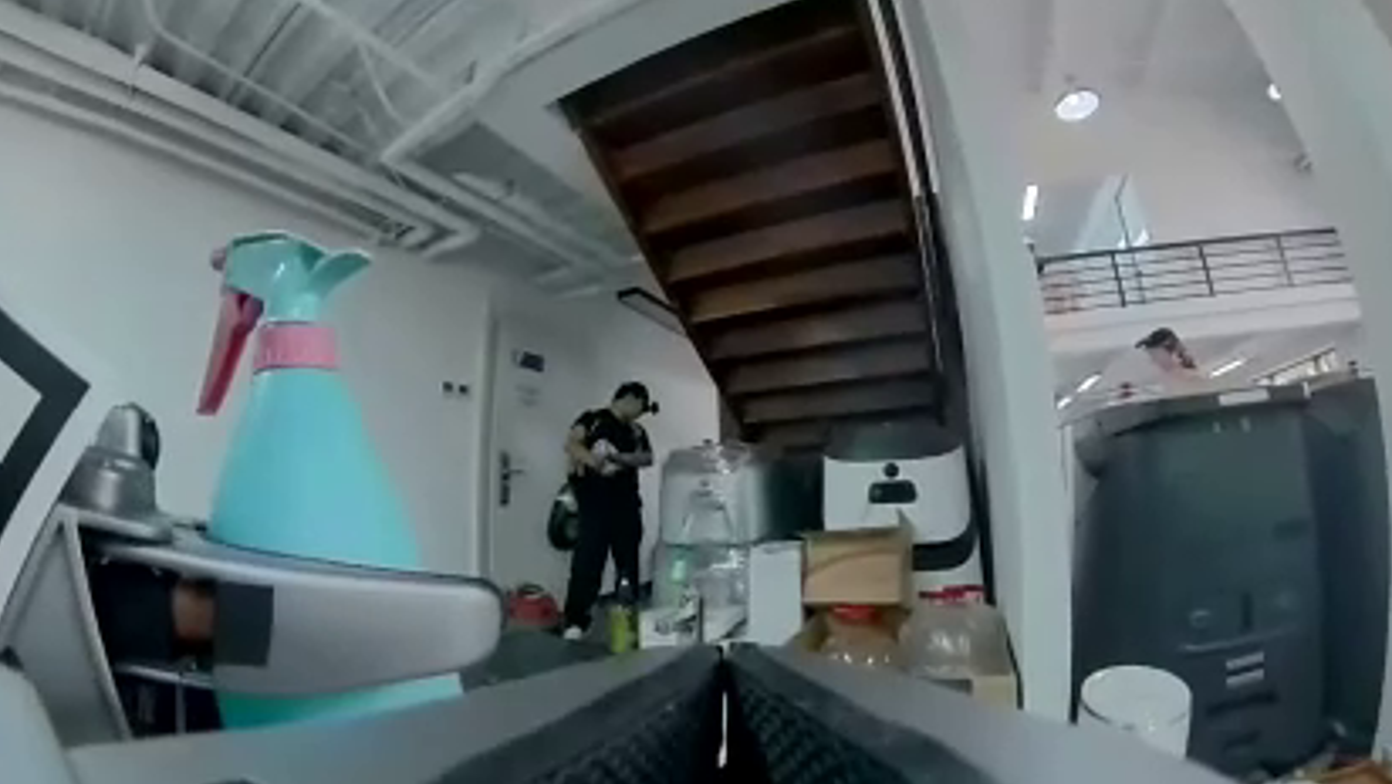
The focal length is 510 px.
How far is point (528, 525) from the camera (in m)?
3.079
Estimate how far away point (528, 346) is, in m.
3.233
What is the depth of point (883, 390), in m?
2.811
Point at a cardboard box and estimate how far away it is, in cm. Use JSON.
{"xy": [856, 569], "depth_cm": 147.1}
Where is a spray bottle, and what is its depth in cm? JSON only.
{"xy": [302, 491], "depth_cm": 13.3}
